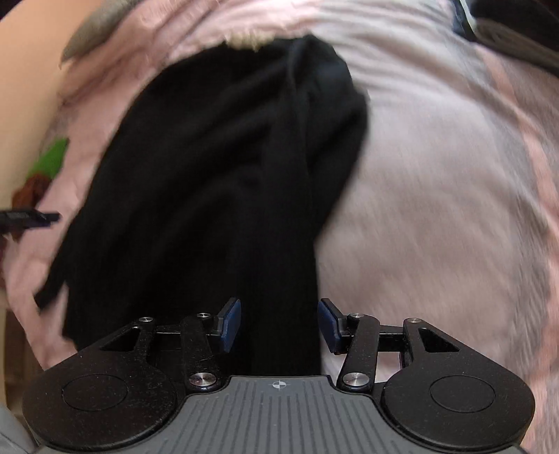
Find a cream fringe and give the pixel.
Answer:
(245, 40)

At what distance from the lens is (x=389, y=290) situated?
0.160 m

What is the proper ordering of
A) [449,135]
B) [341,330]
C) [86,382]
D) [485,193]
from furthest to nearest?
1. [449,135]
2. [485,193]
3. [341,330]
4. [86,382]

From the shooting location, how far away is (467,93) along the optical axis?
0.637 feet

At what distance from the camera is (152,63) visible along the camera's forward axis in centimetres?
54.3

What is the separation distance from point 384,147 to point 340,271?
0.363 ft

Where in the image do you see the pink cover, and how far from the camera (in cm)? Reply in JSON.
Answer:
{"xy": [437, 210], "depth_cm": 16.2}

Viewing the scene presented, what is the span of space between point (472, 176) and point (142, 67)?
787 millimetres

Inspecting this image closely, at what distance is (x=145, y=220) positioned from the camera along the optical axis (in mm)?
253

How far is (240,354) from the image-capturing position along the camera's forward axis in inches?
5.89

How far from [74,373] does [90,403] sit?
0.014 metres

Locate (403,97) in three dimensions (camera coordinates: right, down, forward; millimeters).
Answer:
(127, -147, 215)

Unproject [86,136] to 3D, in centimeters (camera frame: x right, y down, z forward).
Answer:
(-55.5, -30.6, 55.5)

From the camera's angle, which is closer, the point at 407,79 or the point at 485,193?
the point at 485,193

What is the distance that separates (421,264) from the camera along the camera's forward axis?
0.514 ft

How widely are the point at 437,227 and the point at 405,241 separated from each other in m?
0.027

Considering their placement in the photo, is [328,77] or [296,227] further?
[328,77]

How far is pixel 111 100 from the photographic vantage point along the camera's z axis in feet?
1.886

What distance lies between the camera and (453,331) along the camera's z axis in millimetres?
135
